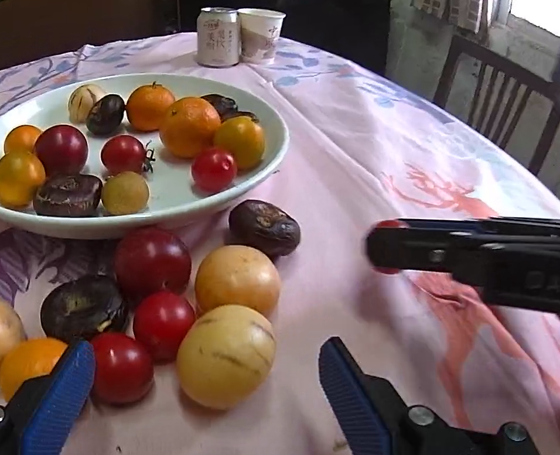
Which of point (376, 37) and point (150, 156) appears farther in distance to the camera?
point (376, 37)

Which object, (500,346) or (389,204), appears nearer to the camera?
(500,346)

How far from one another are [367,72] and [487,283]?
0.498 metres

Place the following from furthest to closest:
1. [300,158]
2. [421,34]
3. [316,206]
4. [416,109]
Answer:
[421,34]
[416,109]
[300,158]
[316,206]

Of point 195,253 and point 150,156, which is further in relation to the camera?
point 150,156

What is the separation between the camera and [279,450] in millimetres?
126

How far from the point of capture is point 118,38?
1026 millimetres

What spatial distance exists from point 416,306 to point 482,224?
0.060 m

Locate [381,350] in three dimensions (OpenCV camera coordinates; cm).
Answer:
(5.3, 6.0, 17.0)

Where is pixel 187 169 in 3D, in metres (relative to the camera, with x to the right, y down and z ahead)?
(-0.068, -0.044, 0.260)

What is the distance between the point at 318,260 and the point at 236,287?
2.84 inches

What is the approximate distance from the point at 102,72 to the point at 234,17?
0.212 metres

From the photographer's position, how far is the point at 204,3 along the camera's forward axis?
104.2 centimetres

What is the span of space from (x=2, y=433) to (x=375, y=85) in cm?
54.1

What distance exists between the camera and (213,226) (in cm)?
22.2

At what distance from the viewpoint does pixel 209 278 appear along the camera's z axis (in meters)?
0.162

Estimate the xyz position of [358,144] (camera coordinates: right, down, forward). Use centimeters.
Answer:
(7.7, -7.9, 33.6)

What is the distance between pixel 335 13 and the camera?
130.2cm

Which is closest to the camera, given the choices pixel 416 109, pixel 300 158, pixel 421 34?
pixel 300 158

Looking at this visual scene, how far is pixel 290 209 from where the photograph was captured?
0.251 meters

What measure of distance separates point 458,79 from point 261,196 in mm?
1436

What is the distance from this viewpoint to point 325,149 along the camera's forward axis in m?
0.325

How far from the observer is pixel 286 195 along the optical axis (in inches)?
10.41
